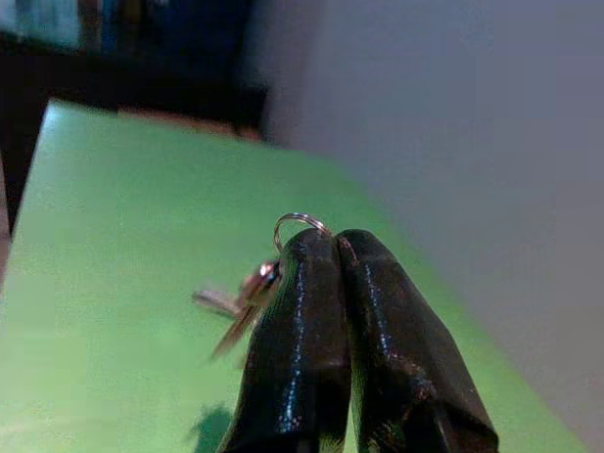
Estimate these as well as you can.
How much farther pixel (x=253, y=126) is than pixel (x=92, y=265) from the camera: 61.9 cm.
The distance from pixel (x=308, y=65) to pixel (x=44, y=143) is 50.4 cm.
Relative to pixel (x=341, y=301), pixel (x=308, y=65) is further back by 70.7 cm.
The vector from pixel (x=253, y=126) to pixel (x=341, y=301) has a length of 91.2 cm.
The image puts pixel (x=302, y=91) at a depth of 79.2 cm.
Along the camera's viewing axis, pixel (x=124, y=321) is 28.7 cm out.
